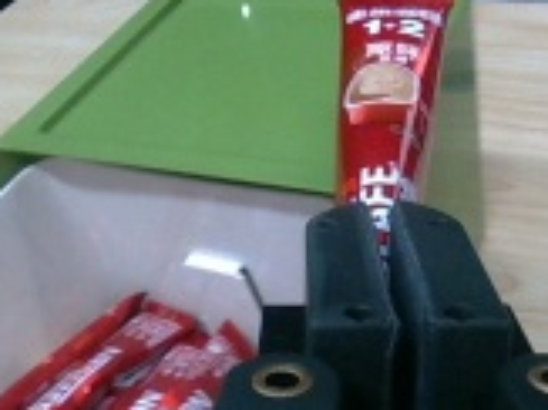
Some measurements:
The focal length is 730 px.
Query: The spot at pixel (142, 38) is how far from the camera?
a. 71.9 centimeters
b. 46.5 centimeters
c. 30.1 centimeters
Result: c. 30.1 centimeters
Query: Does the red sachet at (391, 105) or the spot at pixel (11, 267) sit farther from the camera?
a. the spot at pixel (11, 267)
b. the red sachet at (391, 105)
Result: a. the spot at pixel (11, 267)
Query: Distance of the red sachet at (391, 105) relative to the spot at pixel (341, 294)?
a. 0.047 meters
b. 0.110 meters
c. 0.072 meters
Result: c. 0.072 meters
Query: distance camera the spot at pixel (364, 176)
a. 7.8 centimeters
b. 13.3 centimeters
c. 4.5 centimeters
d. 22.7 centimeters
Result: b. 13.3 centimeters
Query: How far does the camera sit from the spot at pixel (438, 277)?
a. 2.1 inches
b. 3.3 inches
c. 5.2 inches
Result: b. 3.3 inches
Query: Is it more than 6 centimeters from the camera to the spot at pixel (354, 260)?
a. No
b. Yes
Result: b. Yes
